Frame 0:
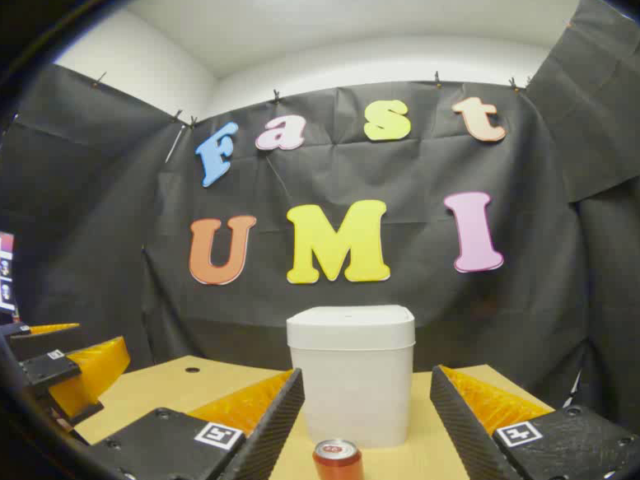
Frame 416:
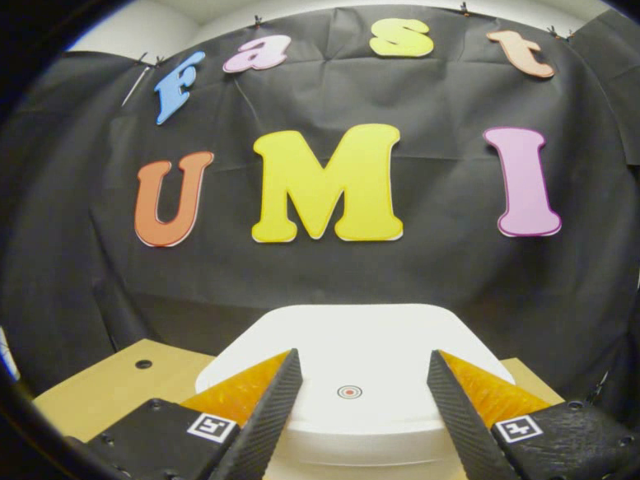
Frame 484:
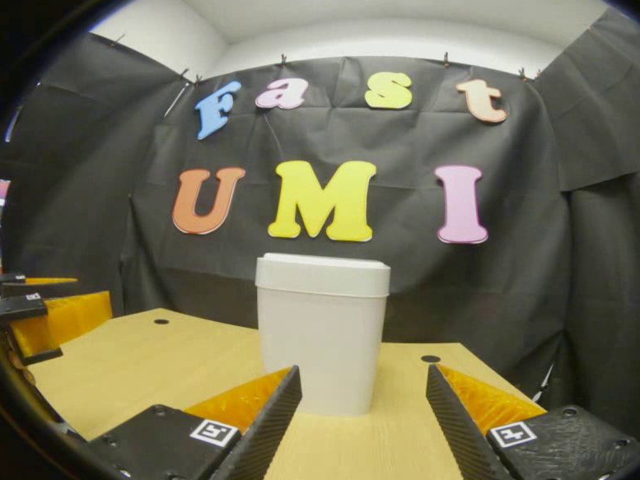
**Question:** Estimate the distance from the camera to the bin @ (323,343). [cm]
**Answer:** 35.6

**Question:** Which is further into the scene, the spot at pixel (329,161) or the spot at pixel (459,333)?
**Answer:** spot at pixel (329,161)

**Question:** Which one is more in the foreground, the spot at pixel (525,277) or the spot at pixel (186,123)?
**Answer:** spot at pixel (525,277)

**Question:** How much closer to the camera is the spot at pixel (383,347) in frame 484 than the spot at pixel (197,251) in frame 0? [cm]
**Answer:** 29.4

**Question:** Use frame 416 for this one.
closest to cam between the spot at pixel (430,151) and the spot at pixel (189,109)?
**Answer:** spot at pixel (430,151)

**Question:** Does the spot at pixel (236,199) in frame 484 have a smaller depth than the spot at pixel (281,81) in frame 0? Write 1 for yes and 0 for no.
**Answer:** 1

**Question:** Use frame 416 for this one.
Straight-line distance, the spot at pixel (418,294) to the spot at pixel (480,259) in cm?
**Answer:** 16.3

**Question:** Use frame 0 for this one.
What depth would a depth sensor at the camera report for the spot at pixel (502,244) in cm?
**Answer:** 70.1

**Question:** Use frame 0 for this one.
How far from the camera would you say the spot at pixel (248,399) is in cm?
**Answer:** 10.2

